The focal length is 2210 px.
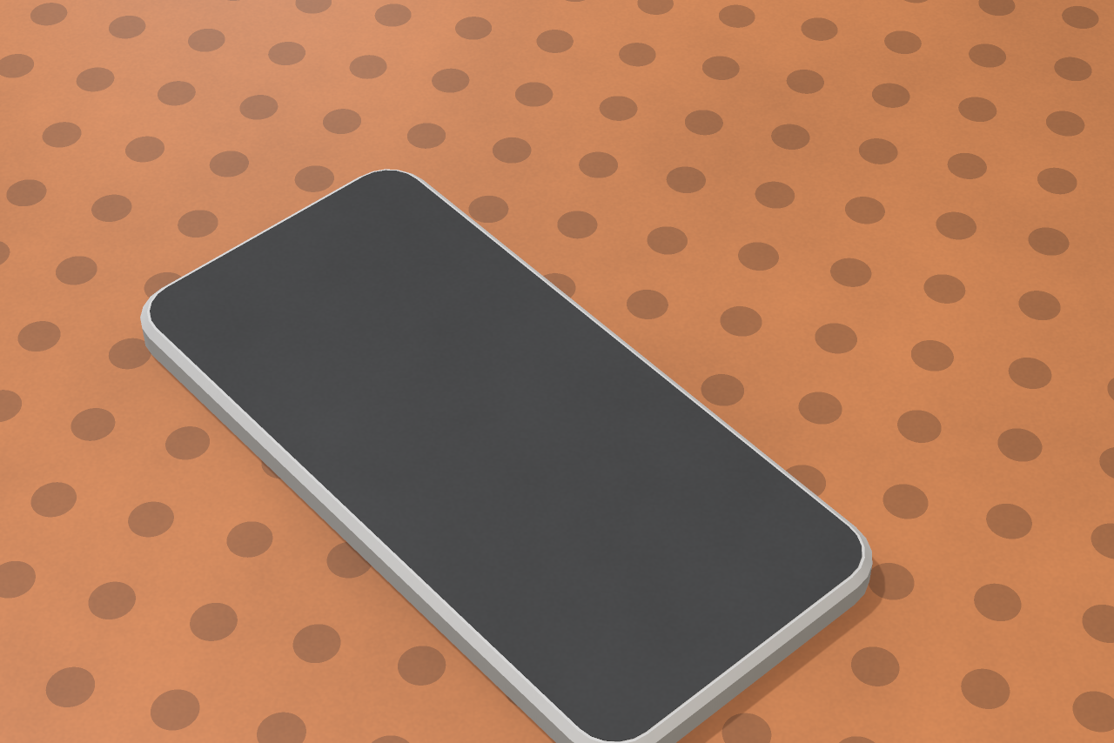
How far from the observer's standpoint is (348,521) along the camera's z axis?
40.3 cm

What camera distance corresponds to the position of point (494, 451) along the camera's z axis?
41.3 centimetres

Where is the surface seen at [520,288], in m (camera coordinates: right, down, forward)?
(-0.007, -0.017, 0.442)

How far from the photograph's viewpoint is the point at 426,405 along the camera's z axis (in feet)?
1.380

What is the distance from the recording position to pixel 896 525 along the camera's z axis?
0.412 meters

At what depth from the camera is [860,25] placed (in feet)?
1.682

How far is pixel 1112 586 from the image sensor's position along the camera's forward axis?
0.403m

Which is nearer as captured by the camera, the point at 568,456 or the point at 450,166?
the point at 568,456

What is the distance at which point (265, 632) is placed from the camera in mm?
395

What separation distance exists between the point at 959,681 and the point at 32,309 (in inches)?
7.83

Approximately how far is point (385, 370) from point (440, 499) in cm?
3.4

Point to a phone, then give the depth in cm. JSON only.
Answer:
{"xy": [508, 462], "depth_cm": 41.1}

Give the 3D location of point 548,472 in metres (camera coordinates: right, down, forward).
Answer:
(-0.002, 0.019, 0.410)

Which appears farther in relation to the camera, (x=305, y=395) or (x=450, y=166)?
(x=450, y=166)

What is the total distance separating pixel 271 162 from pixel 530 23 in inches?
2.90

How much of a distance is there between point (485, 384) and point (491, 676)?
2.52 inches

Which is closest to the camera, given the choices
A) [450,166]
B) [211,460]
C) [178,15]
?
[211,460]

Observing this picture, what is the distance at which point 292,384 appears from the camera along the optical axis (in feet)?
1.392
